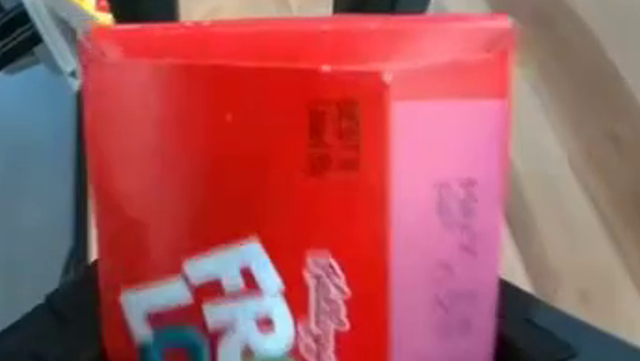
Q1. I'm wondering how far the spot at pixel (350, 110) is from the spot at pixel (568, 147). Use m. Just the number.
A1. 0.332

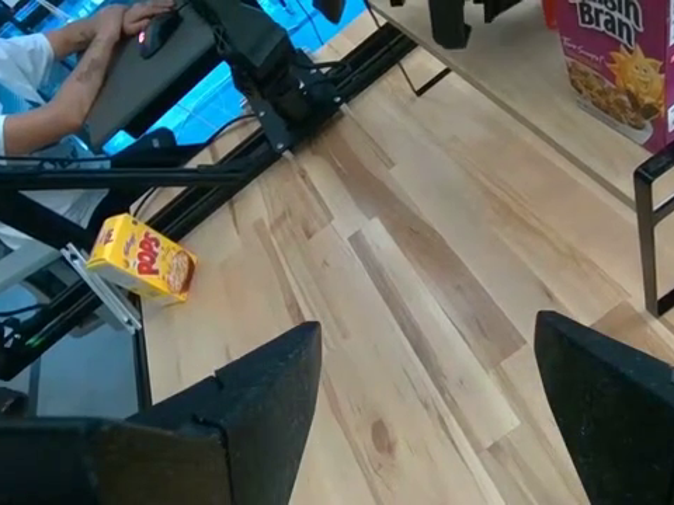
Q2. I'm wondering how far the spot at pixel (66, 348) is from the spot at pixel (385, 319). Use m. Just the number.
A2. 2.320

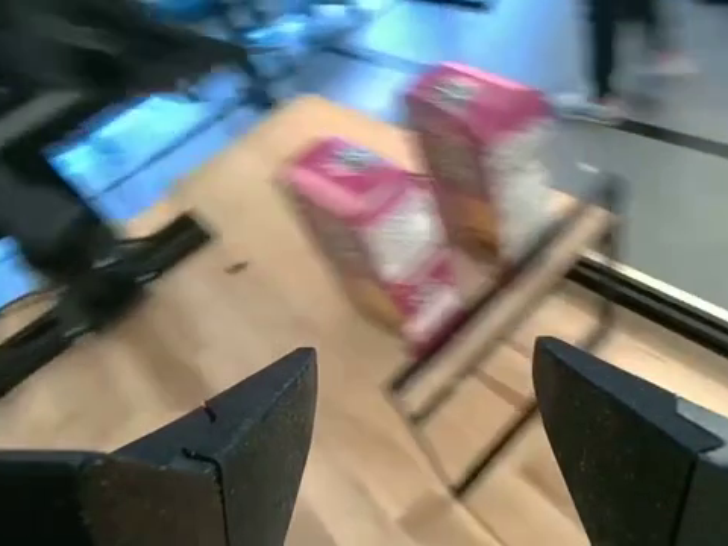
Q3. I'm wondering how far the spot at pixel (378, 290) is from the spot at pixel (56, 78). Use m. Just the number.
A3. 0.196

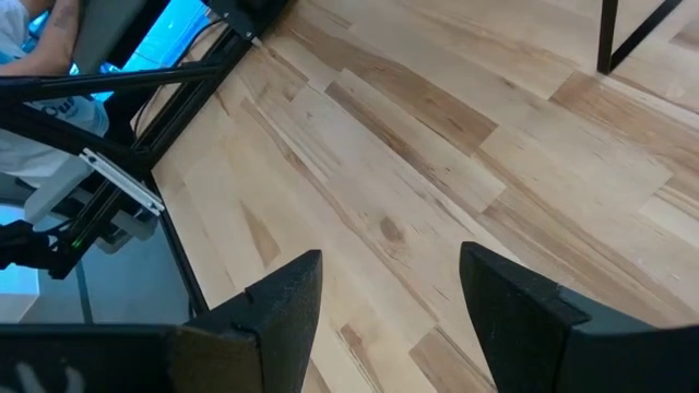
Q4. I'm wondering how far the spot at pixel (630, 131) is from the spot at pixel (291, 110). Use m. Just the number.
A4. 0.402

